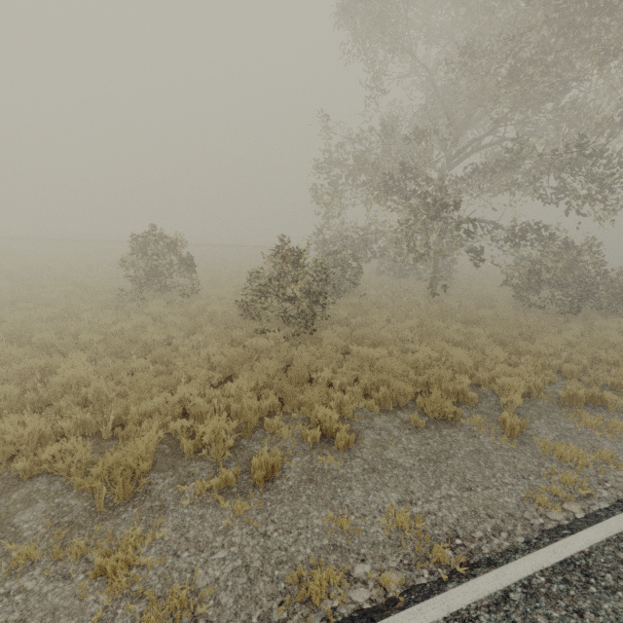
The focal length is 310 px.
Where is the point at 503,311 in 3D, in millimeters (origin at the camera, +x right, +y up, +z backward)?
(8959, 23, -14516)

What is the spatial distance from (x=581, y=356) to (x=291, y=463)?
31.1ft

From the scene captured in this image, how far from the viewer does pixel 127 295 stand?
12.9 meters

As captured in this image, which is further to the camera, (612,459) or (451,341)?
(451,341)

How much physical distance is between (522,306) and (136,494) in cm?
1740

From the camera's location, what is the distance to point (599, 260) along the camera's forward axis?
44.8 feet

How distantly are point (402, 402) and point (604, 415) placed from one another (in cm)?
440

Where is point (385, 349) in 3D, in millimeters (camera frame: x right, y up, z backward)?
(2084, -1076, -8719)

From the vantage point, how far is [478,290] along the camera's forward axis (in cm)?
1975

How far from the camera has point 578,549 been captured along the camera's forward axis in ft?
11.8

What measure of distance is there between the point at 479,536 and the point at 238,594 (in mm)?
2873

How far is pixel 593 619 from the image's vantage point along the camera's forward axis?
290 cm

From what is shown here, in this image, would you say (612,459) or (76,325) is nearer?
(612,459)

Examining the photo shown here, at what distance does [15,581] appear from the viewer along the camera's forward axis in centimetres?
312

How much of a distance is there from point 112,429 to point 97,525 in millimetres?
2234

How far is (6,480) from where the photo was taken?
4297mm

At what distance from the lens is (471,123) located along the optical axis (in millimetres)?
15391

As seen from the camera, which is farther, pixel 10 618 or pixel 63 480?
pixel 63 480

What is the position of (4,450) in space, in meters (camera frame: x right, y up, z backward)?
(-4.66, -2.11, -4.73)

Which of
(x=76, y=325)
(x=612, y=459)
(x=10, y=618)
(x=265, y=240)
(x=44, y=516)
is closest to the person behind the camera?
(x=10, y=618)

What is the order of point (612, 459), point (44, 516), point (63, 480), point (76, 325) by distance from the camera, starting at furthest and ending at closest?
1. point (76, 325)
2. point (612, 459)
3. point (63, 480)
4. point (44, 516)

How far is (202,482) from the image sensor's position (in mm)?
4266

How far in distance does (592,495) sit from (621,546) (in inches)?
40.3
